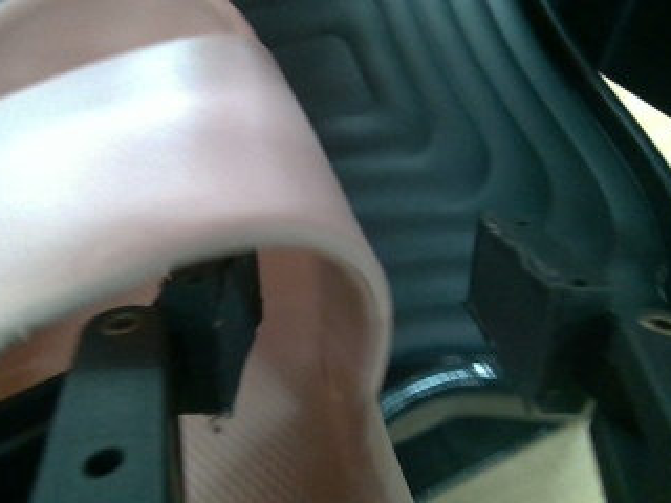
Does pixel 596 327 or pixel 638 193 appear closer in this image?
pixel 596 327

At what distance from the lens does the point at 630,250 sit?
6.85 inches

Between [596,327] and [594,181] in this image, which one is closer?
[596,327]

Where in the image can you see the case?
(479, 126)

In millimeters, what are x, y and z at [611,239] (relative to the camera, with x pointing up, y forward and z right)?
(4, 177, 108)

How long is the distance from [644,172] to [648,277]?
0.043 meters

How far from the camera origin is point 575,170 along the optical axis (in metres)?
0.189

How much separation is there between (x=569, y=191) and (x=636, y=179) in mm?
26

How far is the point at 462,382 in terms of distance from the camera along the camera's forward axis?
0.144 m

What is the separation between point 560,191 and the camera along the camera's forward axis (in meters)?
0.188

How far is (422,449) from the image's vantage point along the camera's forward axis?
0.222 meters

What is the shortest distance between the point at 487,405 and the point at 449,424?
0.292ft

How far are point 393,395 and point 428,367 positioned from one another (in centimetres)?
1.9

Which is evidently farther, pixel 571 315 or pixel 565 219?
pixel 565 219

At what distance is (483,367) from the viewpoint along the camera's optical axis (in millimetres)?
147

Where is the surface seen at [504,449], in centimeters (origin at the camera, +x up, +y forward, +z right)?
(-9.8, 22.4, 8.4)

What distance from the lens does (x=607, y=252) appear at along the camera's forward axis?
0.175 m

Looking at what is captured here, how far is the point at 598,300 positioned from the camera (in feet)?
0.244
